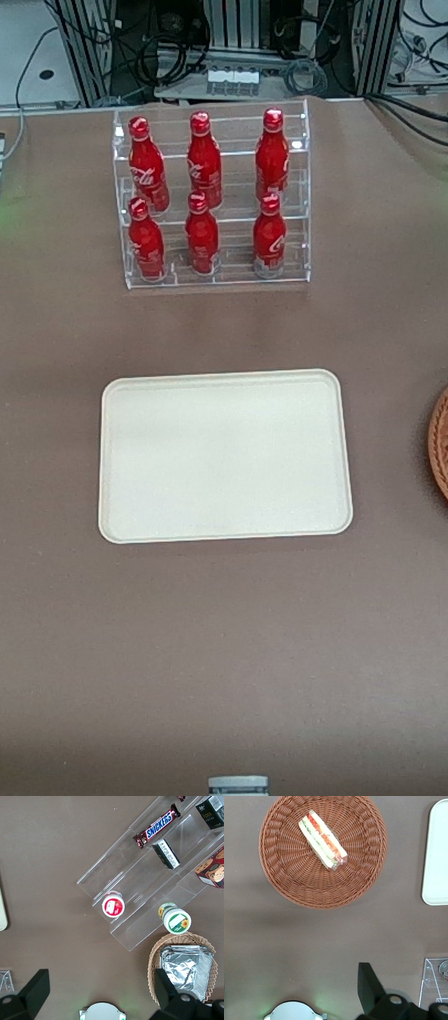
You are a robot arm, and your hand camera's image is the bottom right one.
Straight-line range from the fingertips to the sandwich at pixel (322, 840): 0.358 m.
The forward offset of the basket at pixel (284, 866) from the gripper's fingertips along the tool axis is 0.430 m.
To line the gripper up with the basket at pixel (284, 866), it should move 0.048 m left and 0.049 m up.
